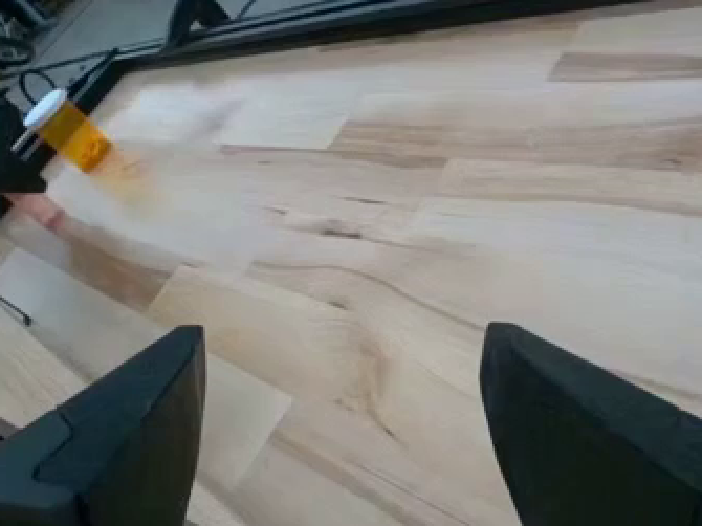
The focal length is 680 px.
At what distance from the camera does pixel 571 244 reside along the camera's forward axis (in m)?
0.250

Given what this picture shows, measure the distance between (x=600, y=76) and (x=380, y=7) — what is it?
0.581ft

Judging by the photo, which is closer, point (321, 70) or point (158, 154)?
point (321, 70)

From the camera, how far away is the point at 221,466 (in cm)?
27.7

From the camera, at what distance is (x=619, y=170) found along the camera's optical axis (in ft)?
0.851

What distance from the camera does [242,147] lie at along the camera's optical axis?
17.55 inches

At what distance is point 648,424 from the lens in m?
0.074

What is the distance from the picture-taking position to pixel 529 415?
91 millimetres

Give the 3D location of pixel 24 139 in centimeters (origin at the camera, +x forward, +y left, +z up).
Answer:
(72.4, 37.0, 14.0)

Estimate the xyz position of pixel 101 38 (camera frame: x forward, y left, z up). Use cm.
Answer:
(388.6, 150.7, 135.5)

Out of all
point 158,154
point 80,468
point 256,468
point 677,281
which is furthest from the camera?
point 158,154

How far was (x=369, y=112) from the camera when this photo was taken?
15.04 inches

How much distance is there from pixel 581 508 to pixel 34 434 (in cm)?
6.0

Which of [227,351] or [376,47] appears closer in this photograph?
[227,351]

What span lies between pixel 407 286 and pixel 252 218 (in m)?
0.133

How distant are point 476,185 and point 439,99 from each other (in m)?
0.074

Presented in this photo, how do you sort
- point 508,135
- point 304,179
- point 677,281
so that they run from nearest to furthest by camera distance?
point 677,281
point 508,135
point 304,179

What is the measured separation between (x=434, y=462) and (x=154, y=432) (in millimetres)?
165

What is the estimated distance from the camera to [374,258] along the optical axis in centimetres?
30.5

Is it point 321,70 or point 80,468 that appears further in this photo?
point 321,70

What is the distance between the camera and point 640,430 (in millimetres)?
72

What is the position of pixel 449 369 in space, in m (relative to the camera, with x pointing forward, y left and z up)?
(0.246, -0.034, -0.038)

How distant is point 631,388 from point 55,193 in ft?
2.038
